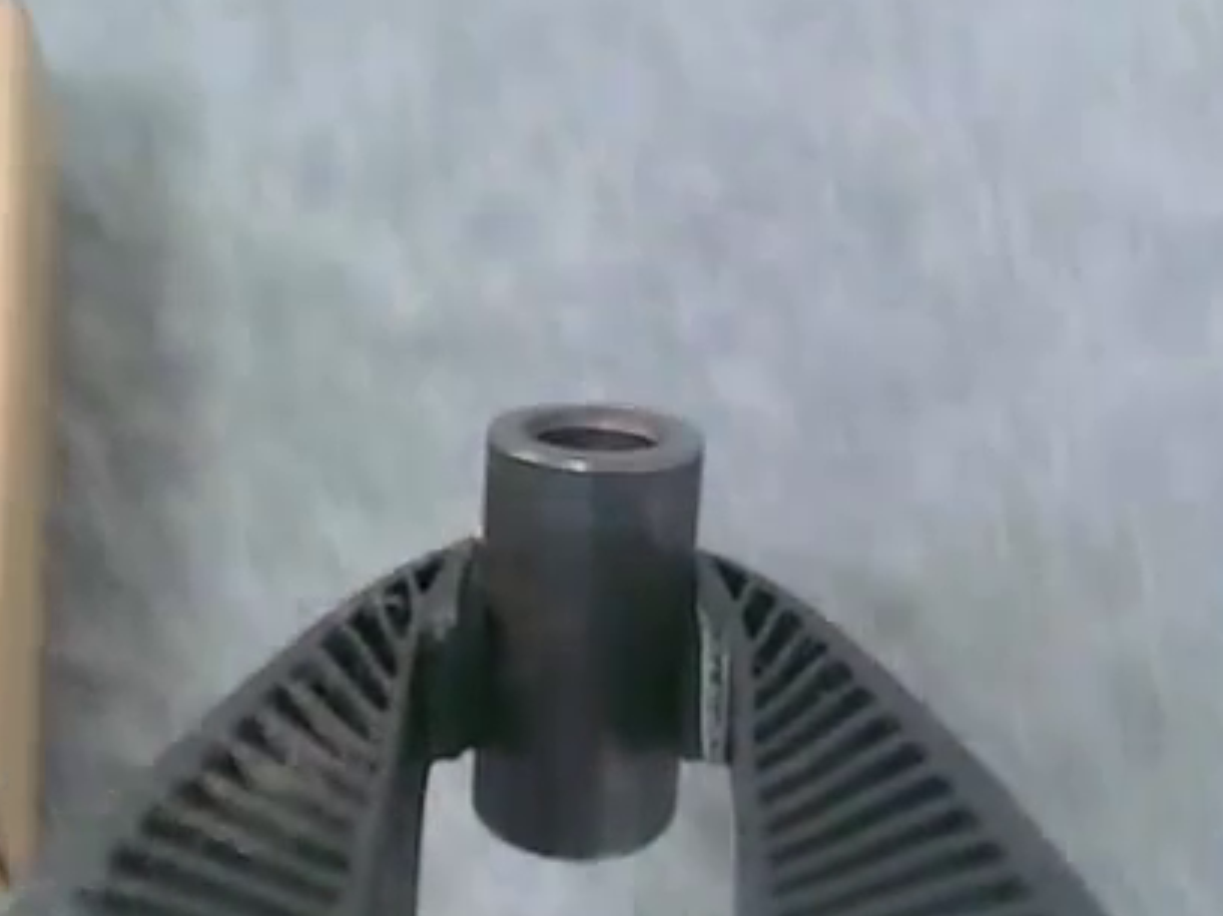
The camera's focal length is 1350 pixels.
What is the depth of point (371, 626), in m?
0.113
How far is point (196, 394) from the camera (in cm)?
27.5
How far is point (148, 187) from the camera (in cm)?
30.5
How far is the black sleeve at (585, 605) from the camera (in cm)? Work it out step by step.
Physical span ≈ 4.1 cm
Endpoints: (583, 860), (588, 407)
Span in pixels = √((588 - 583)² + (860 - 407)²) = 453 px
Depth = focal length × physical span / span in pixels = 1350 × 4.1 / 453 = 12.2 cm
